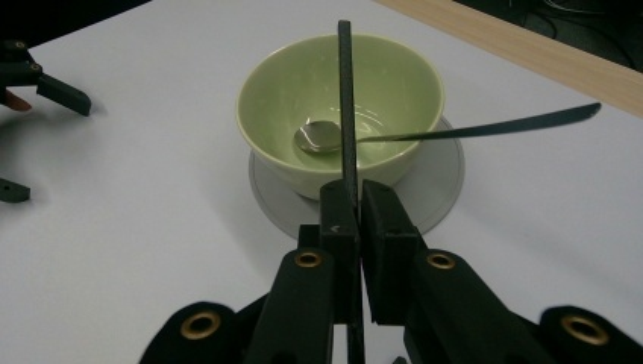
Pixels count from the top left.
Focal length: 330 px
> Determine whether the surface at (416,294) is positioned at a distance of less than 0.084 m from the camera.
yes
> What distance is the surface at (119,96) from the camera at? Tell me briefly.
The depth is 0.325 m.
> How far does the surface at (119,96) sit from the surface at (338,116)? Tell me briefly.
I'd say 0.228 m.
